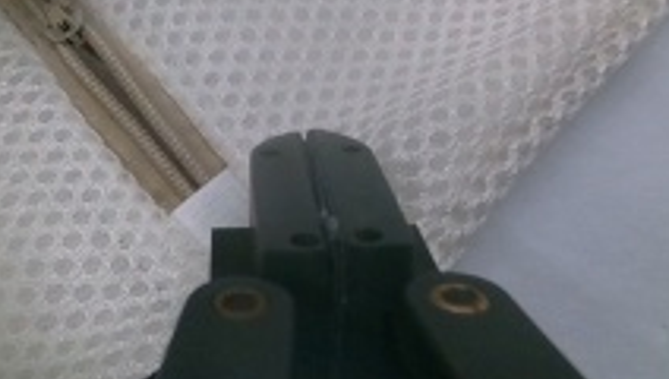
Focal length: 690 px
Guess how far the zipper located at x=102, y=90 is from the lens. About 0.118 m
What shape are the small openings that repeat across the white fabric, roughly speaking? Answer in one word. Round
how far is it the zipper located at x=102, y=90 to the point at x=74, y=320 About 0.045 m
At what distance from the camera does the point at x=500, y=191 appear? About 0.100 m
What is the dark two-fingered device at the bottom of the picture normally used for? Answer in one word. Gripping
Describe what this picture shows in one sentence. A dark gripper with its two fingers together is above a white mesh fabric item with a beige zipper, lying on a plain pale surface.
